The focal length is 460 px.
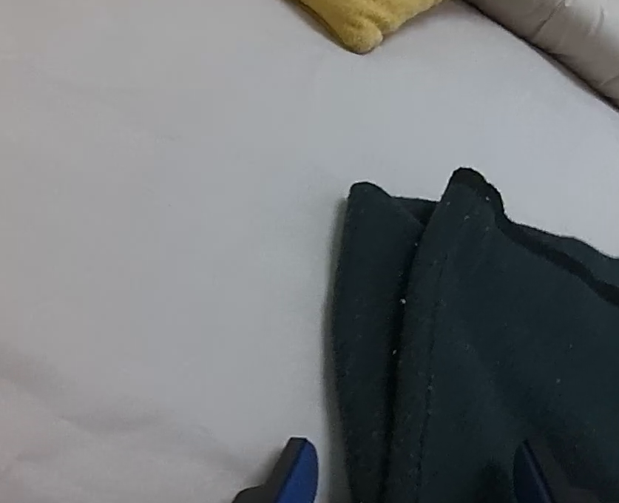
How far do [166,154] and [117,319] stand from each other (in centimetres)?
8.3

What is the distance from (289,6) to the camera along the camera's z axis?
34.3 centimetres

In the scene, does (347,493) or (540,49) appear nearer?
(347,493)

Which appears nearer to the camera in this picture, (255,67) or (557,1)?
(255,67)

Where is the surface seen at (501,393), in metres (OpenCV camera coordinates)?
(0.065, 0.048, 0.139)

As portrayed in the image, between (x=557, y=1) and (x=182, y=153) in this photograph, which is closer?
(x=182, y=153)

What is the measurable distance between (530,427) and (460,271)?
0.211 ft

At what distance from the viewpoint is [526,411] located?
0.137 meters

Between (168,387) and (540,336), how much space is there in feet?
0.458

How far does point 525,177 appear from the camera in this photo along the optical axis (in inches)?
11.73

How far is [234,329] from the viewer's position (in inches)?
5.93

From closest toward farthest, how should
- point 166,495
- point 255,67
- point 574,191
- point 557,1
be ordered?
point 166,495 → point 255,67 → point 574,191 → point 557,1

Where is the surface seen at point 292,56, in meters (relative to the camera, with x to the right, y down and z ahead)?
(-0.017, -0.131, 0.287)

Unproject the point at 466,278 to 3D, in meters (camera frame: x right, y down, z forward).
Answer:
(0.060, 0.010, 0.167)

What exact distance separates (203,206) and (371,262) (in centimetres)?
7.1

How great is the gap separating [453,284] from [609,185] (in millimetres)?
320

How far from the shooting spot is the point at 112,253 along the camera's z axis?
154 mm

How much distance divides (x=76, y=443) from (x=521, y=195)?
0.283m

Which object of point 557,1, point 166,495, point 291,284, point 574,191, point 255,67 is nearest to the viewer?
point 166,495

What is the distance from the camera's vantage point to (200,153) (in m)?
0.200

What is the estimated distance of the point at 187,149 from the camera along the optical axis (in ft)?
0.657

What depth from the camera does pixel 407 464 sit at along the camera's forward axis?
0.113 m

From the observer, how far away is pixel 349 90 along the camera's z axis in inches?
11.06
